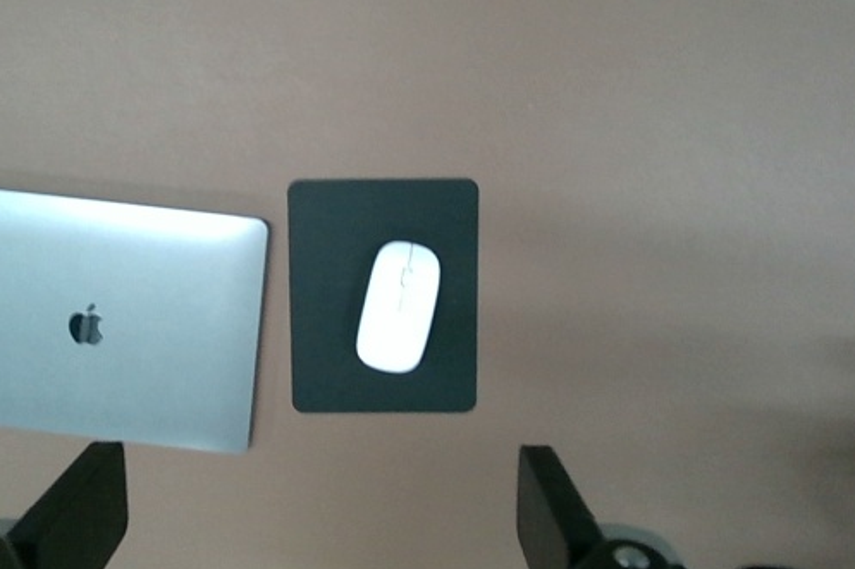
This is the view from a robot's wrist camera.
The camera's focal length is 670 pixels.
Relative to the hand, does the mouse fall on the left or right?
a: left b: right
b
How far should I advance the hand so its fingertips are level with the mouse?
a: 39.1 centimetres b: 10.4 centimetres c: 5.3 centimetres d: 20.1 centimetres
a
